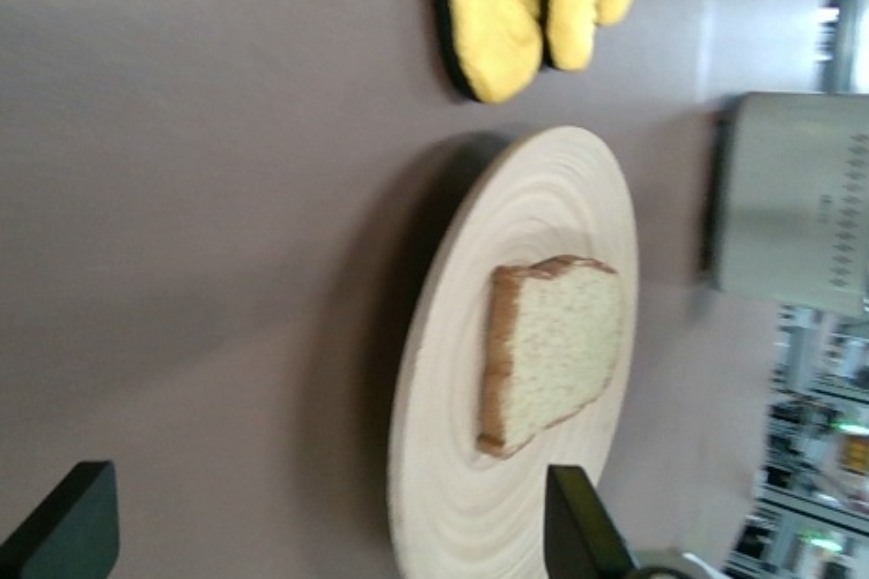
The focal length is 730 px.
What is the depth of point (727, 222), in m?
0.862
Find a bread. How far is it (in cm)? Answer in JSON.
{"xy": [555, 323], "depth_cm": 44.9}
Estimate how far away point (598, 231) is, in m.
0.509
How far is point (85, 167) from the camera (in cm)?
23.1
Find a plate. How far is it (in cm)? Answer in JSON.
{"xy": [465, 506], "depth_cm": 42.1}
